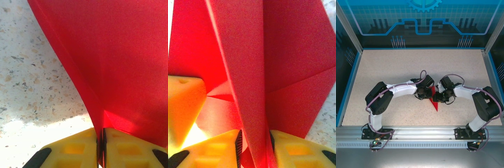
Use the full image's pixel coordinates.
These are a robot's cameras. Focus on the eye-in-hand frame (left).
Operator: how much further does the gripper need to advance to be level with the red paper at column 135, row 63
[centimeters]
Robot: 1.4
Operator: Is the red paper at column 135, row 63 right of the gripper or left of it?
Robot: right
